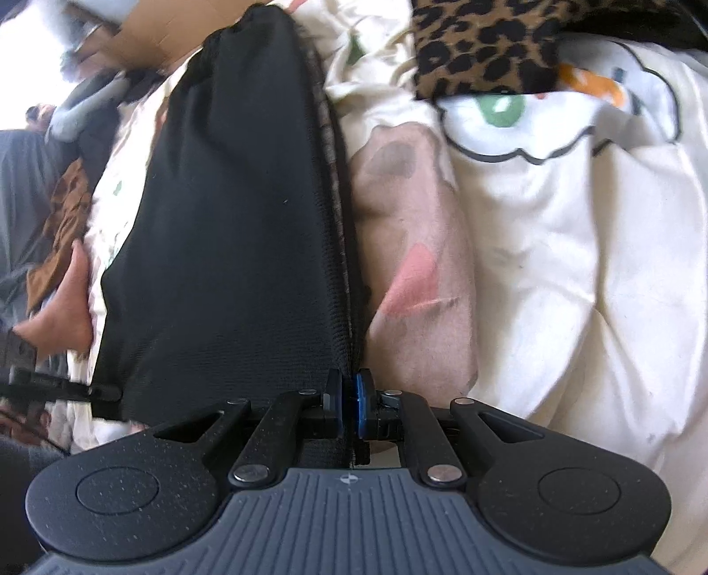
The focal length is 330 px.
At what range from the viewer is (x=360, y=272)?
0.167 meters

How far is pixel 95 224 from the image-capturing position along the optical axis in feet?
1.768

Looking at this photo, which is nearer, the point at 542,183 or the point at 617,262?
the point at 617,262

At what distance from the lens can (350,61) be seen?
0.228 m

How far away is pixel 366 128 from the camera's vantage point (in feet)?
0.643

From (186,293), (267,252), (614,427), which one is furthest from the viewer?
(186,293)

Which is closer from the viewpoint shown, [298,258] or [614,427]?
[614,427]

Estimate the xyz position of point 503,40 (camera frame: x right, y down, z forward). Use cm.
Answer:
(9.0, -15.3, 13.1)

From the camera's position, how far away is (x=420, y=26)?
0.542 ft

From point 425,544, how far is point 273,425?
46 mm

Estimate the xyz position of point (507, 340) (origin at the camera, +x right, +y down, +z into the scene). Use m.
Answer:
(0.074, 0.019, 0.142)

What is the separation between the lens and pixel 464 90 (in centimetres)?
15.5

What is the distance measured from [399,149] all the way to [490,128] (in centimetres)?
5.5

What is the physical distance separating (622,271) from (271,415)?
151 millimetres

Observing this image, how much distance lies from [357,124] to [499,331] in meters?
0.158

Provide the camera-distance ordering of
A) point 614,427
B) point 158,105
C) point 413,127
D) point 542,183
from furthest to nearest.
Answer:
point 158,105 → point 413,127 → point 542,183 → point 614,427

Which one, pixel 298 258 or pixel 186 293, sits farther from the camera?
pixel 186 293

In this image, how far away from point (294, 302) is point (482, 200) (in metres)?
0.114

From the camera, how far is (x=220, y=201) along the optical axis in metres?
0.232

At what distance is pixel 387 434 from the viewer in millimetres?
91

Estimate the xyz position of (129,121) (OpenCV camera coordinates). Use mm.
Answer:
(-527, -426, 561)

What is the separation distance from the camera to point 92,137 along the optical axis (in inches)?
21.41
